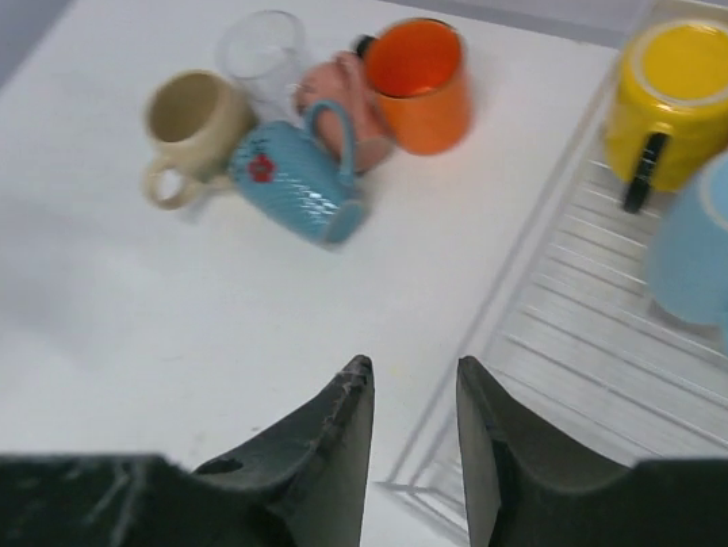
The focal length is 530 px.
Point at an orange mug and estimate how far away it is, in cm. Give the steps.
Position in the image: (416, 60)
Edges: (400, 24), (449, 147)
Apparent size = sqrt((449 - 400)^2 + (147 - 24)^2) = 132 px
Physical size ≈ 11.4 cm
Distance = focal length * physical size / apparent size = 530 * 11.4 / 132 = 45.8 cm
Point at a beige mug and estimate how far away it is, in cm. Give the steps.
Position in the image: (215, 123)
Edges: (146, 194), (224, 80)
Apparent size = sqrt((224 - 146)^2 + (194 - 80)^2) = 138 px
Physical size ≈ 12.7 cm
Distance = focal length * physical size / apparent size = 530 * 12.7 / 138 = 48.8 cm
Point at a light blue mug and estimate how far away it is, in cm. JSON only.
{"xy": [725, 247], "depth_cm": 28.1}
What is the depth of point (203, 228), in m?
0.540
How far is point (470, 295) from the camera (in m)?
0.449
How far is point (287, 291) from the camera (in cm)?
49.0
